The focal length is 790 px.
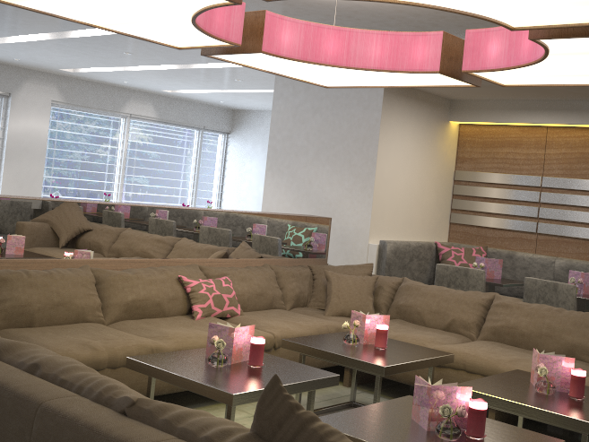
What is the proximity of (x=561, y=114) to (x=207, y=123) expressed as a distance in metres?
8.06

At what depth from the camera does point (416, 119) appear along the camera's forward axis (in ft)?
22.8

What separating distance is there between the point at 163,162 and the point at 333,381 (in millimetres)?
10244

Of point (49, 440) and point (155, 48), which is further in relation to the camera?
point (155, 48)

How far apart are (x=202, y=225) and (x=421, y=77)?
173 centimetres

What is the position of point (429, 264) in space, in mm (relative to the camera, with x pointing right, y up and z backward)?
(1194, -377, -7014)

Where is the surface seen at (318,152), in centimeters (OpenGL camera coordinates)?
(21, 60, -697)

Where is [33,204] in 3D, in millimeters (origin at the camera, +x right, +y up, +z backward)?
(-1393, 88, -4250)

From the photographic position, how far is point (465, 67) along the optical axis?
160 inches

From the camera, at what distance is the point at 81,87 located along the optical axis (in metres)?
11.8

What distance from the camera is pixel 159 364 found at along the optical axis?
338cm

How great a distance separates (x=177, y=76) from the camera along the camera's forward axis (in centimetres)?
1026

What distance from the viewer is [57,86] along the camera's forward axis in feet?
37.7

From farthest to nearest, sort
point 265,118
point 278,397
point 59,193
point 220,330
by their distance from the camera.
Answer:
point 265,118, point 59,193, point 220,330, point 278,397

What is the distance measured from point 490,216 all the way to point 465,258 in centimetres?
59

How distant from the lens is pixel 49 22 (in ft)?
23.8

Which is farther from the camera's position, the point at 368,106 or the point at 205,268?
the point at 368,106

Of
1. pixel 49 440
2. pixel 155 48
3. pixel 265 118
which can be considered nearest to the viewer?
pixel 49 440

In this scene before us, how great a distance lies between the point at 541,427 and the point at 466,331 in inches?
28.2

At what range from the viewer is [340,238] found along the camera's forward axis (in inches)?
267

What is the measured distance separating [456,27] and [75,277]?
3.27m

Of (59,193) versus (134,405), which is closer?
(134,405)

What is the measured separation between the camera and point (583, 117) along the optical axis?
21.5ft
